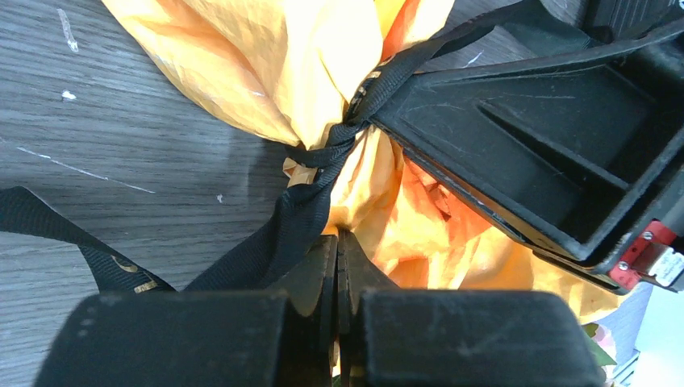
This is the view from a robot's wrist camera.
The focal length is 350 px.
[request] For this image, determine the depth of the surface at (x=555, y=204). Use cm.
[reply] 11 centimetres or so.
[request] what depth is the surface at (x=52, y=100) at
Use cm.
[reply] I'd estimate 10 centimetres.
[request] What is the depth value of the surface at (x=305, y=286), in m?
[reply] Looks like 0.09 metres.
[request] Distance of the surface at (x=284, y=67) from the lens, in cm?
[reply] Maybe 10 centimetres.
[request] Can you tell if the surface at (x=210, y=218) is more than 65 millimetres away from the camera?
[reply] yep
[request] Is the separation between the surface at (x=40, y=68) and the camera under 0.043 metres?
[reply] nope
